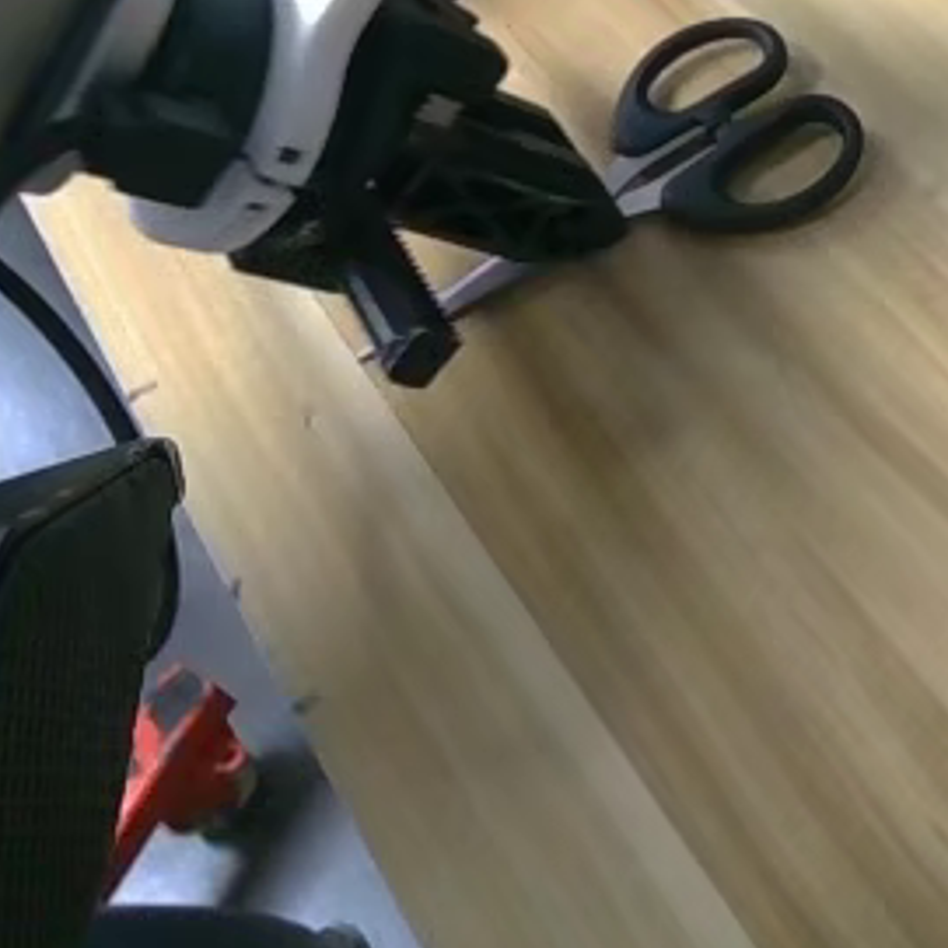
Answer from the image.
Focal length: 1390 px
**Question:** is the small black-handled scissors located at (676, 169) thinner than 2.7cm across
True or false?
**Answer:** False

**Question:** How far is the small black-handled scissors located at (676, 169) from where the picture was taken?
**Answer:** ~34.9cm

